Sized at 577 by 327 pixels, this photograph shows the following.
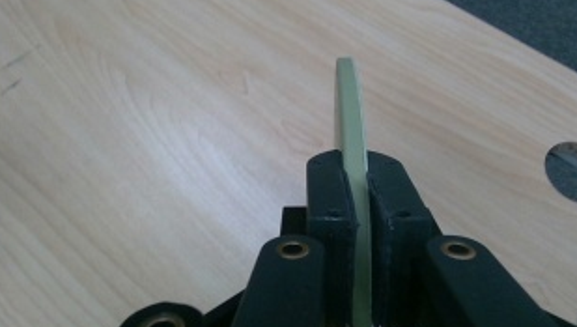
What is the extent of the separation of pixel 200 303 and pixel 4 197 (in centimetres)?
15.9

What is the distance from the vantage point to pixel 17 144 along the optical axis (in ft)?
1.015

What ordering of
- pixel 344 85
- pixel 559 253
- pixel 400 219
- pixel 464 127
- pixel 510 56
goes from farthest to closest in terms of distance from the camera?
pixel 510 56 → pixel 464 127 → pixel 559 253 → pixel 344 85 → pixel 400 219

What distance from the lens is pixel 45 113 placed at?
320 mm

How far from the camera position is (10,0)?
371mm

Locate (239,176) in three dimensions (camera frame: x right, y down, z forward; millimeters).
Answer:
(-34, 9, 291)

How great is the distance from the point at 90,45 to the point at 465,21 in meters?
0.320

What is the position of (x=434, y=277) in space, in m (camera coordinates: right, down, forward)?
(0.024, 0.019, 0.066)

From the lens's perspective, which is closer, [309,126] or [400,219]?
[400,219]

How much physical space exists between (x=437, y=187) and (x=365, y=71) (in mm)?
110

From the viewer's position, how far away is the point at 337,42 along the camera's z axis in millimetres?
338

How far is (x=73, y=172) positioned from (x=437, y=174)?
0.851 ft

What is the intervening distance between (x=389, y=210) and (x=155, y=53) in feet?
1.012

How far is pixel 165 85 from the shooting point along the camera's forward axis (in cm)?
32.6

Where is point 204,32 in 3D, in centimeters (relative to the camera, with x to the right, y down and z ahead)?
(-7.1, -11.1, 34.8)

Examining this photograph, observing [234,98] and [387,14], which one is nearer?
[234,98]

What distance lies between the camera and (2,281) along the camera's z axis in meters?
0.268

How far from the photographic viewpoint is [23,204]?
29.0 cm

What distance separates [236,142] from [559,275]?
0.776 feet

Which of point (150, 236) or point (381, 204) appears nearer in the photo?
point (381, 204)

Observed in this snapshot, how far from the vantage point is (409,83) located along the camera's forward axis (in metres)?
0.318

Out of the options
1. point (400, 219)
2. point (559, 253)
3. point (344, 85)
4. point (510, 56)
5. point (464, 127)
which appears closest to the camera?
point (400, 219)

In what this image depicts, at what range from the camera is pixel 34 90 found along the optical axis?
32.9 centimetres
